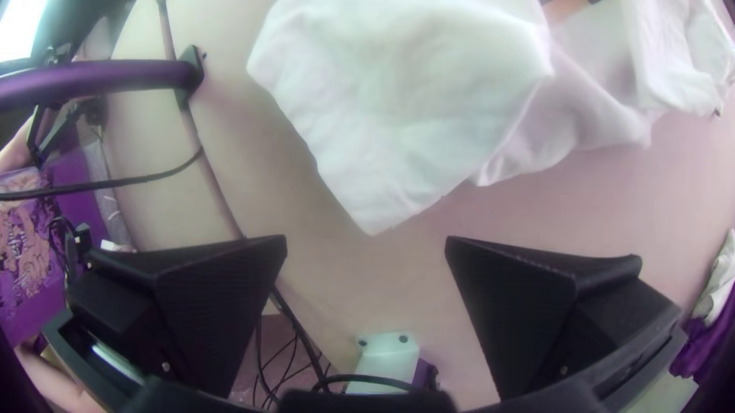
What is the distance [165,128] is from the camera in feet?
0.754

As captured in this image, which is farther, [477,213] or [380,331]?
[380,331]

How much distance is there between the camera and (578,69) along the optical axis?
10.8 cm

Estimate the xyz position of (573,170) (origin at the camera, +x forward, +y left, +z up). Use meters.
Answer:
(0.123, -0.123, 0.003)

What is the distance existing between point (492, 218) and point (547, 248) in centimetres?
4.7

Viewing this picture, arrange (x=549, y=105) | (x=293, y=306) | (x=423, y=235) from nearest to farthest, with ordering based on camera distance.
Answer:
(x=549, y=105) → (x=423, y=235) → (x=293, y=306)

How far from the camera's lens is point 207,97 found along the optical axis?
0.196 m

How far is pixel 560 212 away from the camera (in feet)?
0.429

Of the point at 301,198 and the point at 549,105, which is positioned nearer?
the point at 549,105

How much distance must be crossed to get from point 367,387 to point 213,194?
0.718 feet

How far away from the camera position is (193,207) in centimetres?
24.0

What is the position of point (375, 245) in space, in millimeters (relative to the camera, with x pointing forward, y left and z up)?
(176, -5, -48)

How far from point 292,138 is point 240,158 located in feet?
0.184

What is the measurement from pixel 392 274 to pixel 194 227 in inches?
8.95

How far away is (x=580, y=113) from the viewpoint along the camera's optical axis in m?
0.114

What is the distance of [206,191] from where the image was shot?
224mm

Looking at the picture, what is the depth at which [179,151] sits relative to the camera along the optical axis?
227 mm

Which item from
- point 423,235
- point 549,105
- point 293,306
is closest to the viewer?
point 549,105

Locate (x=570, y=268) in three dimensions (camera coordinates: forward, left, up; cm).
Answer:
(4.5, -4.7, -2.2)

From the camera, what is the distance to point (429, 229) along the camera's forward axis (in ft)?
0.527

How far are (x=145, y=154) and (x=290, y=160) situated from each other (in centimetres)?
26.4

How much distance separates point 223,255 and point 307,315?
19.0 centimetres

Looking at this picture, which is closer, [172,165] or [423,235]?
[423,235]
